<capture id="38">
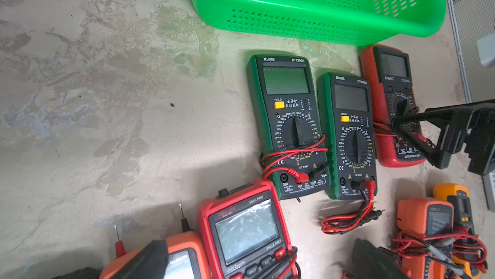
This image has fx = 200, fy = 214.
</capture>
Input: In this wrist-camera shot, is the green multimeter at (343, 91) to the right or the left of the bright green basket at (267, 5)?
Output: Right.
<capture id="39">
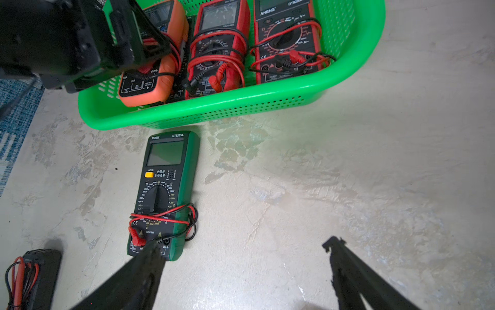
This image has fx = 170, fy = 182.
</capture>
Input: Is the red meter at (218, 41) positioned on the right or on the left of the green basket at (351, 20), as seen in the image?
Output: Left.
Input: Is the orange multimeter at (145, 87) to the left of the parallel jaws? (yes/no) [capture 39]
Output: Yes.
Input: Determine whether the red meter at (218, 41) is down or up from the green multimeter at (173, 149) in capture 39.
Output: Up.
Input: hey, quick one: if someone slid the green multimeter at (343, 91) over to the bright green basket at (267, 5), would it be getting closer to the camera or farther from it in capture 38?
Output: Closer.
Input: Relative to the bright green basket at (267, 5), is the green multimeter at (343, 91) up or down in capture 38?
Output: Down.
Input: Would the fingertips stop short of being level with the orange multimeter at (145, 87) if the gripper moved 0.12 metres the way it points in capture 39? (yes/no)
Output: Yes.
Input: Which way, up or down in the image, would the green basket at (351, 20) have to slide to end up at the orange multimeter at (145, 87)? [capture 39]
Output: Down.
